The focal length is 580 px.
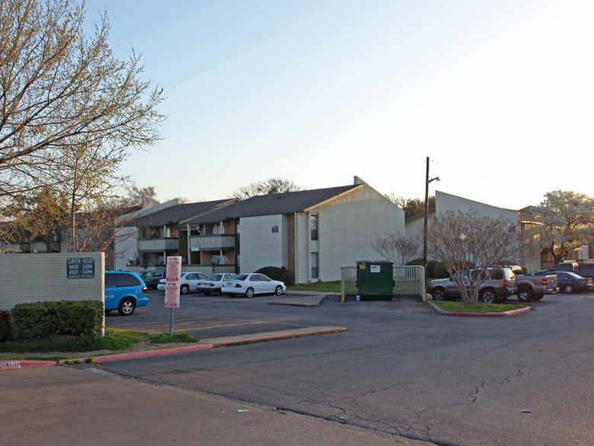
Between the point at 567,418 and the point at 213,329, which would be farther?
the point at 213,329

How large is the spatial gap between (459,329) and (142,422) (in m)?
12.7

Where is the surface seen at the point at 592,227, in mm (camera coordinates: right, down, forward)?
(28922, 445, 58606)

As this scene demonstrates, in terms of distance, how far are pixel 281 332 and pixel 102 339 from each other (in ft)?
17.6

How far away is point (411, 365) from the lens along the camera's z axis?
11194 millimetres

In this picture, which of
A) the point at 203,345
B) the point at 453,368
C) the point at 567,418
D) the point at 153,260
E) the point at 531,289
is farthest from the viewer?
the point at 153,260

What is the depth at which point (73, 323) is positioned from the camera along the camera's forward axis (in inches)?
517

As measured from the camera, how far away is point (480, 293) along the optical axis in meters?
28.8

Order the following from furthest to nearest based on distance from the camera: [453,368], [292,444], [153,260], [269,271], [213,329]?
[153,260] > [269,271] > [213,329] > [453,368] > [292,444]

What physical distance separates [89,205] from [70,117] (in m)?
2.80

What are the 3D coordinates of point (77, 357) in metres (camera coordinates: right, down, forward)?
(-4.56, 2.79, 11.86)

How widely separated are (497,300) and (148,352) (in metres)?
20.2

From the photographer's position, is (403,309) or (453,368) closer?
(453,368)

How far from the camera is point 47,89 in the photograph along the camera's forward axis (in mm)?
14403

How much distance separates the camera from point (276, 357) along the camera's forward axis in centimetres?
1249

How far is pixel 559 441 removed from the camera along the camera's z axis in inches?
251

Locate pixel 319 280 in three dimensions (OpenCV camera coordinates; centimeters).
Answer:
(173, 449, 4524)

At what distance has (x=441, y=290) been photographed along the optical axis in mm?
29752

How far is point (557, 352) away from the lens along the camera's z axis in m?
12.9

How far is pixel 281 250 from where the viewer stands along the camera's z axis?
44.8 meters

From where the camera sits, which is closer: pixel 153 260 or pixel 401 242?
pixel 401 242

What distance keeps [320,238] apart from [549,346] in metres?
31.9

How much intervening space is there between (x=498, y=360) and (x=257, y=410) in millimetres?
6090
